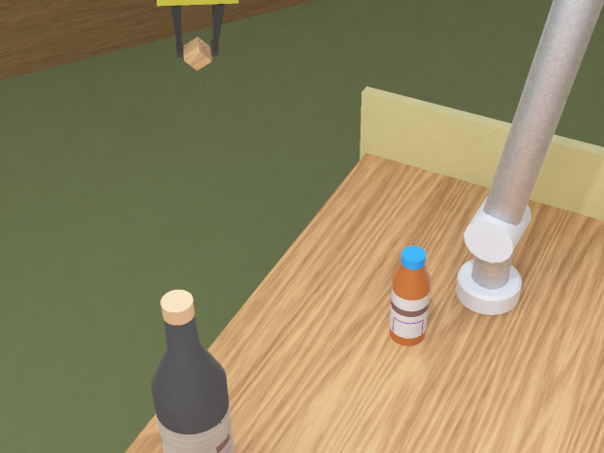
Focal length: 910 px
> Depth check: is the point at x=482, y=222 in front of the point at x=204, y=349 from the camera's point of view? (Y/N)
N.
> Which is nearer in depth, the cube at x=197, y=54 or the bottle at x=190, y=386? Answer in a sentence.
Between the bottle at x=190, y=386 and the cube at x=197, y=54, the nearer to the camera turns out to be the bottle.
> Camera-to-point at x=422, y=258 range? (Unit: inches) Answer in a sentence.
The z-distance from the camera to the point at x=422, y=258 is 44.1 inches.
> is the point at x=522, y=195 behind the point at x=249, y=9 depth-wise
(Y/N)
N.
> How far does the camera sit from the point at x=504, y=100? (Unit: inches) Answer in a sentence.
Along the camera's viewing axis, the point at x=504, y=100 is 121.8 inches out.
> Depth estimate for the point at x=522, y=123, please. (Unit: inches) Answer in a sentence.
The estimated depth of the point at x=522, y=123 from the camera is 41.4 inches.
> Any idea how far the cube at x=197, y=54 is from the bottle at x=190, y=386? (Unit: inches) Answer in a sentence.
The estimated distance from the bottle at x=190, y=386 to the cube at x=197, y=54 is 21.5 inches.
